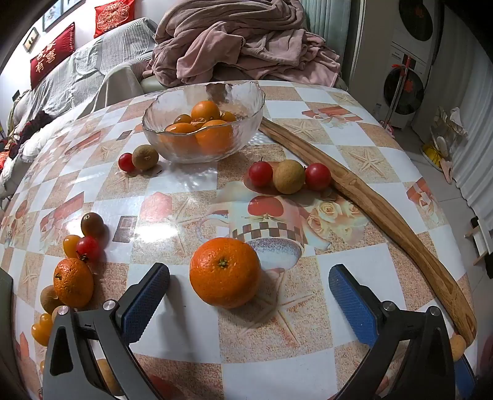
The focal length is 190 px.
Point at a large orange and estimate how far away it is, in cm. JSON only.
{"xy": [225, 272], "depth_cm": 8.3}
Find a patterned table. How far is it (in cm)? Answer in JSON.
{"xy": [185, 185], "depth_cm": 15.8}
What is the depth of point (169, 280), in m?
0.11
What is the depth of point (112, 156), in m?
0.19
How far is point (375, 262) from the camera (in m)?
0.11
